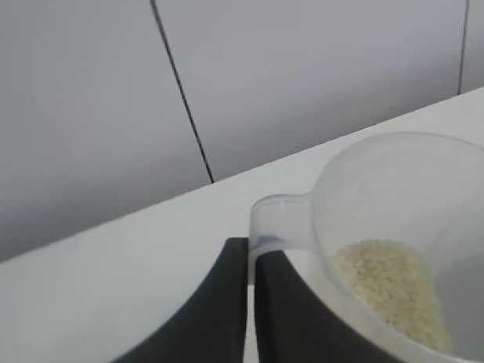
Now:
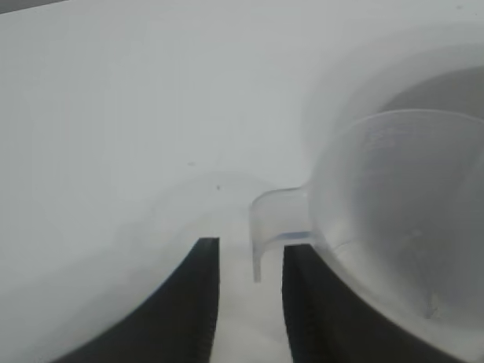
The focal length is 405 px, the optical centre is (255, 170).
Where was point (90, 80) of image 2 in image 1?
[178, 290]
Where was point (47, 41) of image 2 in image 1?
[141, 255]
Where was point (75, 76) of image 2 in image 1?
[166, 287]
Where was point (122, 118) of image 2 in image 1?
hidden
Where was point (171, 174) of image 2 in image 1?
out of view
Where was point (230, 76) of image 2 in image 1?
hidden
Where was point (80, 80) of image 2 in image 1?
[170, 291]
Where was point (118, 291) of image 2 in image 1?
out of view
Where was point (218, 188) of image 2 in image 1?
out of view
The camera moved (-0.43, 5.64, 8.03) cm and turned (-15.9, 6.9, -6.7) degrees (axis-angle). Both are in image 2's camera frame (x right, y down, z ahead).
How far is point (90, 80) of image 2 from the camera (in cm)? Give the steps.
Same point in image 1: (178, 290)
Lens distortion: small
Corrected for the turn = (178, 290) rotated by (15.9, -6.9, 6.7) degrees = (123, 164)
Disparity in y = 164 - 80 = 84 px
Pixels from centre = 164 - 170 = -6 px
Depth = (focal length * move down - pixels from centre * move ahead) / disparity = (405 * 5.64 - (-6) * 8.03) / 84 = (2284.2 - (-48.18)) / 84 = 2332.38 / 84 = 27.8 cm
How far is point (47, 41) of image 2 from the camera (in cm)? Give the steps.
Same point in image 1: (141, 255)
Lens distortion: small
Corrected for the turn = (141, 255) rotated by (15.9, -6.9, 6.7) degrees = (85, 125)
Disparity in y = 125 - 41 = 84 px
Pixels from centre = 125 - 170 = -45 px
Depth = (focal length * move down - pixels from centre * move ahead) / disparity = (405 * 5.64 - (-45) * 8.03) / 84 = (2284.2 - (-361.35)) / 84 = 2645.55 / 84 = 31.5 cm
